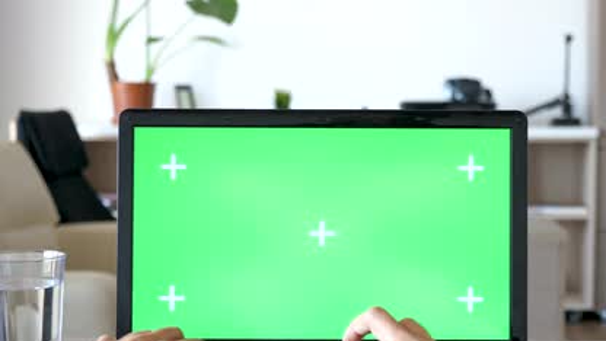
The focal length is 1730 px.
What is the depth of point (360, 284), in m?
1.604
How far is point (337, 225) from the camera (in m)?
1.601
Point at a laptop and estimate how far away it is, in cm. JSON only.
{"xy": [312, 260], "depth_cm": 160.2}
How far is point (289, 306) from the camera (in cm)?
160.6
